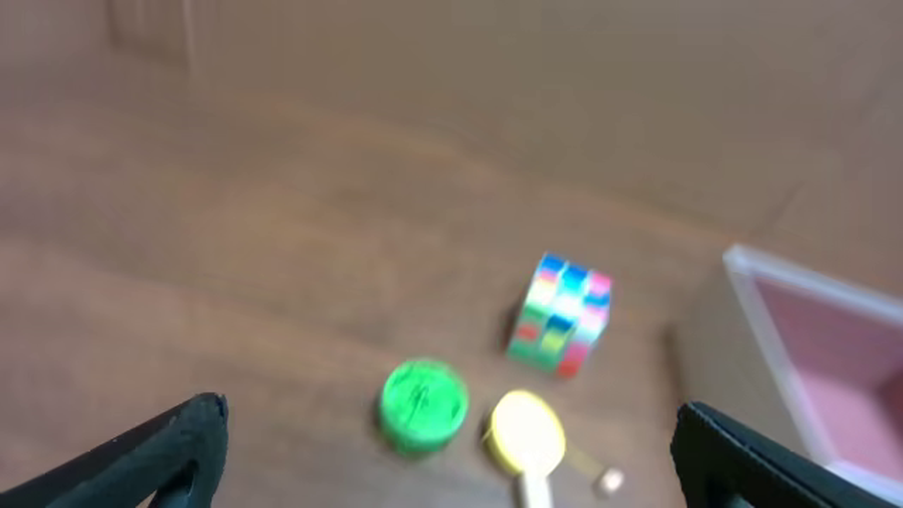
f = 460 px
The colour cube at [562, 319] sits twenty-four centimetres from the gripper's fingertips.
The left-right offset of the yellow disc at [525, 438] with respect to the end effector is four centimetres to the right.
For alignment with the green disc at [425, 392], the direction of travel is left.
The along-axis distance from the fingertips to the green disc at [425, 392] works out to fourteen centimetres.
